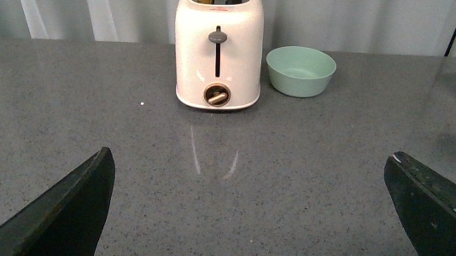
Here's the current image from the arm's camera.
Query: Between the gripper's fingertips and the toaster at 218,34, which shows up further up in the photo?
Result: The toaster at 218,34.
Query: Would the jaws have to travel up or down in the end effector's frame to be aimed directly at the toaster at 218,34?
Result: Down.
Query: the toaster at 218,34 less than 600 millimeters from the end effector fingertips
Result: Yes.
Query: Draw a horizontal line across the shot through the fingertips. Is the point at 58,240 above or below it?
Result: Below.
